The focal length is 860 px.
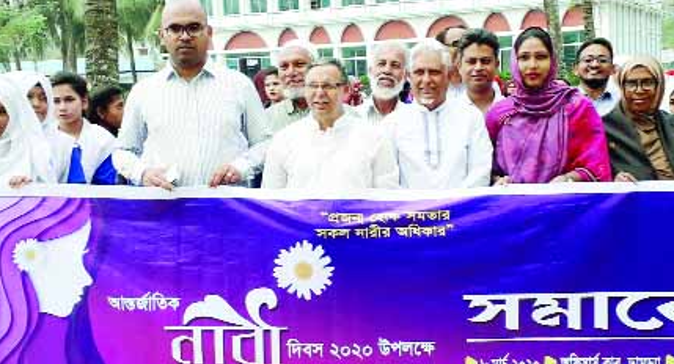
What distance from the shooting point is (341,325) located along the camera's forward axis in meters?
3.36

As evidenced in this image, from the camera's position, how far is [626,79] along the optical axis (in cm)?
362

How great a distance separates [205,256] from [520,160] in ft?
4.29

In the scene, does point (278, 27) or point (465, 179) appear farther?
point (278, 27)

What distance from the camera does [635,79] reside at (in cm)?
358

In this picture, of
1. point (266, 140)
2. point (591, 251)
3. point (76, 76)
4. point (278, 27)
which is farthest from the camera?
point (278, 27)

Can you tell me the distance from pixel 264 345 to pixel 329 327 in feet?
0.87

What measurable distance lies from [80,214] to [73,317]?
42cm

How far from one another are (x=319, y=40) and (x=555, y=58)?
34450mm

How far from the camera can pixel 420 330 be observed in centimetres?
331

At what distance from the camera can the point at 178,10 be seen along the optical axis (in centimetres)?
361

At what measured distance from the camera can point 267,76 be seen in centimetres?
573

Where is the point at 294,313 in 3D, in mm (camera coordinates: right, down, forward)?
(-163, 510, 3382)

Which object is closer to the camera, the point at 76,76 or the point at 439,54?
the point at 439,54

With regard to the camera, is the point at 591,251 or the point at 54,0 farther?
the point at 54,0

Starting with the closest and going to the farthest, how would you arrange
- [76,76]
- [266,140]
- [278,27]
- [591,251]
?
[591,251]
[266,140]
[76,76]
[278,27]

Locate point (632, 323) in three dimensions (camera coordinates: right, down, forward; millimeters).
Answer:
(1115, 538, 3199)

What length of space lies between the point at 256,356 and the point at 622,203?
1.53 m

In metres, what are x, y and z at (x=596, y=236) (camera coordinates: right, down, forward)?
(0.98, 0.20, 3.20)

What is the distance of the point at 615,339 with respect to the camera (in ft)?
10.5

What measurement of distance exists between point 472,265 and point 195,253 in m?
1.09

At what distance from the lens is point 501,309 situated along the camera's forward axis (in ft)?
10.7

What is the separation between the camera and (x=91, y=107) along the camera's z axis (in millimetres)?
5084
